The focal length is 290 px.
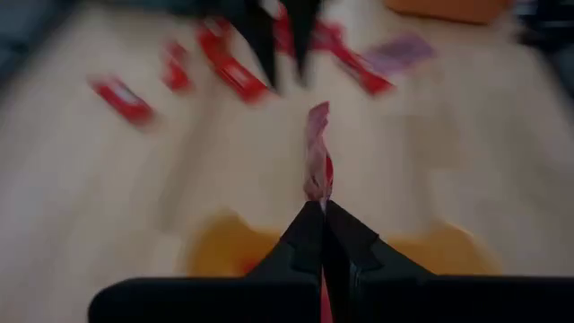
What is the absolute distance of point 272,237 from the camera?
9.06 inches

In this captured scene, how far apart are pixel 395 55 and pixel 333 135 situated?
0.582 feet

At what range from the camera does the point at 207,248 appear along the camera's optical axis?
205mm

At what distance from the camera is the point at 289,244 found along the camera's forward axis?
2.77 inches

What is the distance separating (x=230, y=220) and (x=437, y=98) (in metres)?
0.316

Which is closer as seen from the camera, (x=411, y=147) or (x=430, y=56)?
(x=411, y=147)

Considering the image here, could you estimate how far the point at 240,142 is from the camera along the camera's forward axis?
0.335 meters

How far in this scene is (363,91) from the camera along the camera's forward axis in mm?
382

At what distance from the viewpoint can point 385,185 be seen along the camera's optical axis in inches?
12.11

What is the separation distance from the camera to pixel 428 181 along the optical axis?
1.018 ft

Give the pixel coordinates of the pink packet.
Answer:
[316,190]

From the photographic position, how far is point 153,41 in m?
0.433

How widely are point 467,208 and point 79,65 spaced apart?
20.55 inches

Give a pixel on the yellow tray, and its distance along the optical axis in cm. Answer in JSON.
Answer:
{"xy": [224, 256], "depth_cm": 22.6}

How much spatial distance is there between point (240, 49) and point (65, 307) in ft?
1.184

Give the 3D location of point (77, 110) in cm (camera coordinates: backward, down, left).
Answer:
(-35.8, -6.6, 26.3)

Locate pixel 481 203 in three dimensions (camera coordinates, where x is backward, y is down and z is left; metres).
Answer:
(-0.297, 0.041, -0.199)

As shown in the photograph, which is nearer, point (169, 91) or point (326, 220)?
point (326, 220)

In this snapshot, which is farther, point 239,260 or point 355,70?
point 355,70
